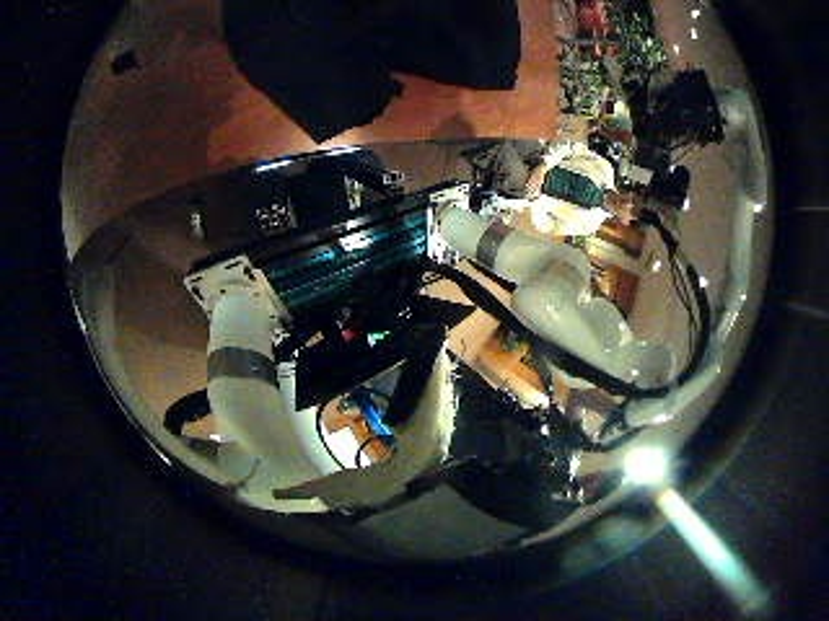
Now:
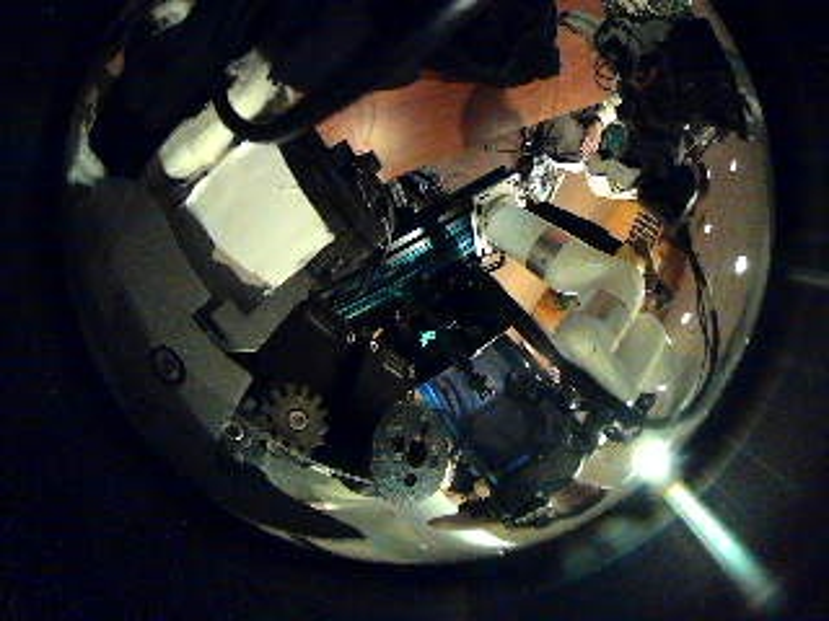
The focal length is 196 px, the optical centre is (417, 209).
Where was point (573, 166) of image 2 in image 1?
[519, 203]
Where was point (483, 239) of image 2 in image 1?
[435, 239]
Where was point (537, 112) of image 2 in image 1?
[490, 129]
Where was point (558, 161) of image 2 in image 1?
[505, 198]
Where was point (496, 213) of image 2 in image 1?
[448, 212]
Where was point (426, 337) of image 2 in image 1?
[373, 337]
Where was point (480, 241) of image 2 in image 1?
[432, 242]
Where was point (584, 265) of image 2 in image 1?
[529, 248]
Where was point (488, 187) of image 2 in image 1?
[442, 190]
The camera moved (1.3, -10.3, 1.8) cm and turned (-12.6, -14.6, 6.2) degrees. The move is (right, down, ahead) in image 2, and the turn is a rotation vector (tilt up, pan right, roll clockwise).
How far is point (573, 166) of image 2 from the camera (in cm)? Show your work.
Match in image 1: (519, 203)
Lens distortion: too large to triangulate
Estimated depth ~ 79.6 cm
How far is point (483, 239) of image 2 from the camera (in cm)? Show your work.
Match in image 1: (435, 239)
Lens distortion: small
With the camera's turn undone = (435, 239) rotated by (12.6, 14.6, -6.2) degrees = (488, 191)
Shift in y = 191 - 239 = -48 px
Pixels from centre = 191 - 209 = -18 px
Depth = (focal length * move down - pixels from centre * move ahead) / shift = (196 * (-10.3) - (-18) * 1.8) / (-48) = (-2018.8 - (-32.4)) / (-48) = -1986.4 / (-48) = 41.4 cm
